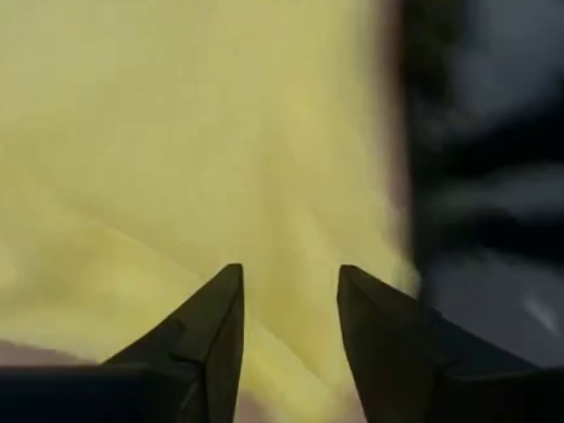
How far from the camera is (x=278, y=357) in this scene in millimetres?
232

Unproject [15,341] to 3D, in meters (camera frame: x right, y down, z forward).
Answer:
(-0.132, 0.064, 0.195)

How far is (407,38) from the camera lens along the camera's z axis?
0.985 ft

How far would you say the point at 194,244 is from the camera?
230 millimetres

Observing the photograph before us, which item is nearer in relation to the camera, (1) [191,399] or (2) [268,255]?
(1) [191,399]

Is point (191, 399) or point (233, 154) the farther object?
point (233, 154)

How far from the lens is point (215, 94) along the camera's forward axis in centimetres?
25.1

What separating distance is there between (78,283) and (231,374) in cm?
15.9

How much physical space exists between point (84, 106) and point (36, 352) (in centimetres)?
13.3

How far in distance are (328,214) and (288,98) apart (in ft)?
0.257

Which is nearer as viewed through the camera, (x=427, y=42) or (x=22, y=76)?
(x=22, y=76)

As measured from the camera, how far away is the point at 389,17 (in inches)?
11.82

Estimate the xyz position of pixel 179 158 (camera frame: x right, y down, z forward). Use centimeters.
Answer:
(-5.9, -3.1, 23.6)

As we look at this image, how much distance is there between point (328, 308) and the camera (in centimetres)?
24.5

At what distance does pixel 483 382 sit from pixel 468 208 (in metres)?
0.249

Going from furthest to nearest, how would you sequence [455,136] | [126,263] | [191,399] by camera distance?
[455,136]
[126,263]
[191,399]

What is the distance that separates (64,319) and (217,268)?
0.083 meters

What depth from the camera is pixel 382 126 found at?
28.3cm

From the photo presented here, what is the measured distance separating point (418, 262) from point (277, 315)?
100mm

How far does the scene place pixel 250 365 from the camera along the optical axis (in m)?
0.227

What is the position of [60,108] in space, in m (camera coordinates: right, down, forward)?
(-0.123, -0.057, 0.221)

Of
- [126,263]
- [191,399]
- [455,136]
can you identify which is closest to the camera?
[191,399]

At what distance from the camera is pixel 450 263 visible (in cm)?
27.7
